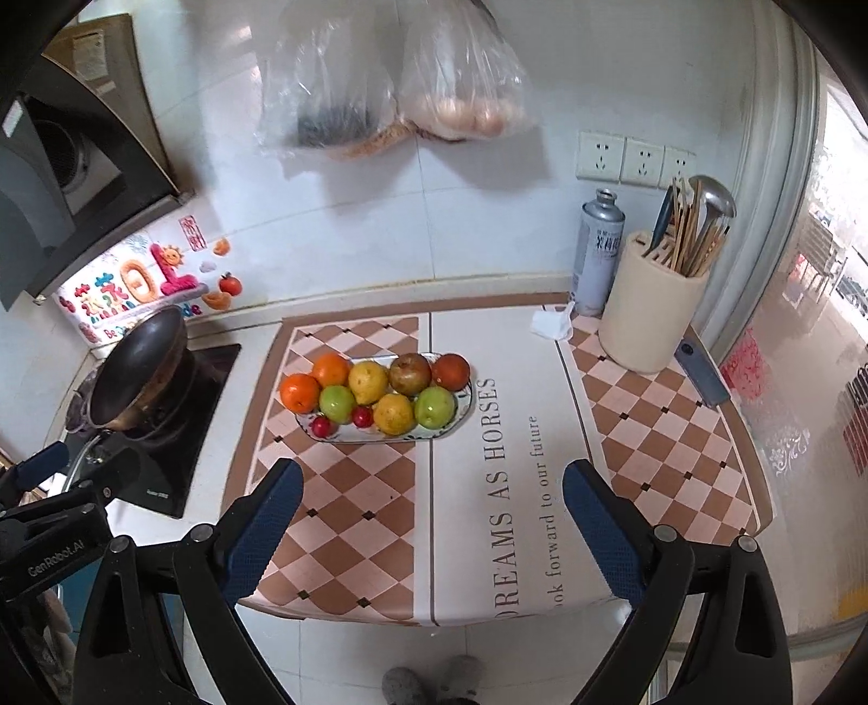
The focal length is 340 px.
> Any idea how wide the brown apple at (411, 370) is in centimeters? Leave out the unit.
6.1
> So how far away from us is the spray can in this picture in centimeters? Leave out the unit.
46.4
